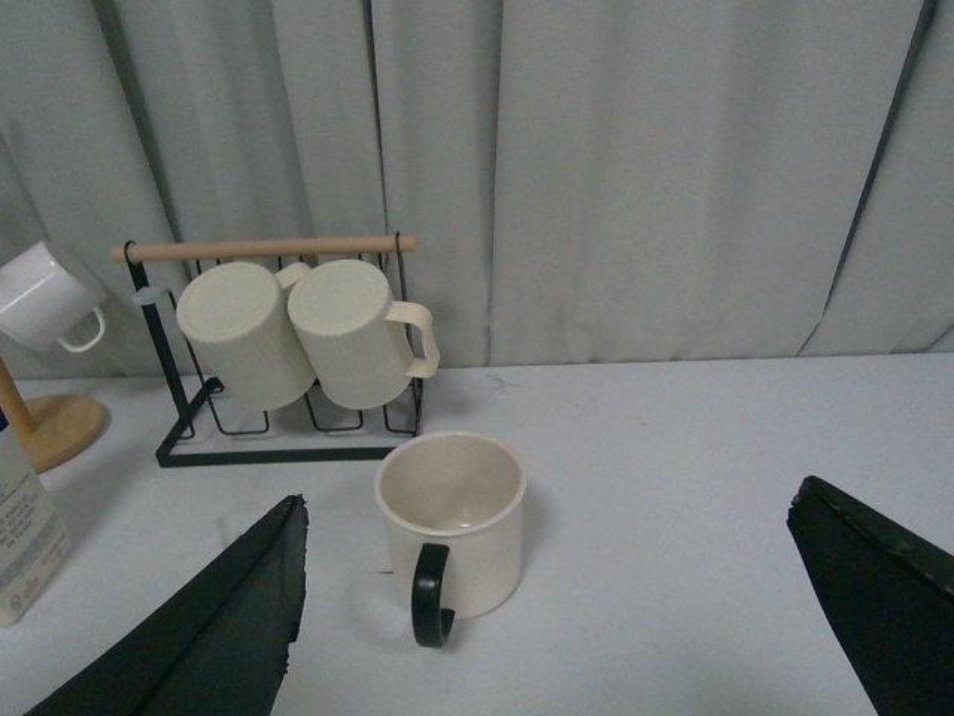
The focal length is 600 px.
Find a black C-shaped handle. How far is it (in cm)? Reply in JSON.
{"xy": [428, 591], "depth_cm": 31.8}
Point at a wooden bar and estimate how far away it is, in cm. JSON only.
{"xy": [269, 249], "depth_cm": 48.3}
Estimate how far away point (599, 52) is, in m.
0.452
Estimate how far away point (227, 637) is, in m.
0.073
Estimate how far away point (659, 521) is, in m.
0.446
